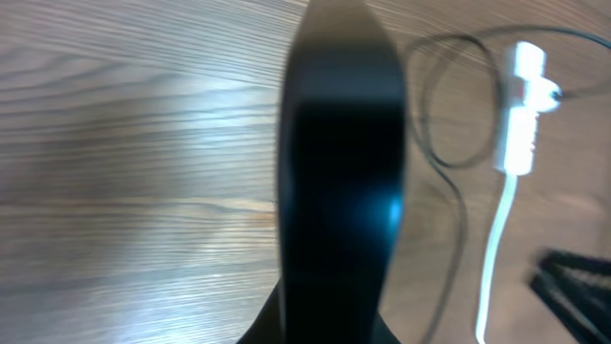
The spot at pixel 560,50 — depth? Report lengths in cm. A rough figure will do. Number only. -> 57
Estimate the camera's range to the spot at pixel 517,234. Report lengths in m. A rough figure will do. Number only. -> 0.58
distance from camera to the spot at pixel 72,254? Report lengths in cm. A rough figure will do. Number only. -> 27
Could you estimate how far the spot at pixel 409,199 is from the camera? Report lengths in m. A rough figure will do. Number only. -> 0.44
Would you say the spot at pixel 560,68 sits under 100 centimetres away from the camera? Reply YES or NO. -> YES.
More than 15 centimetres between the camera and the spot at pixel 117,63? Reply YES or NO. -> YES.
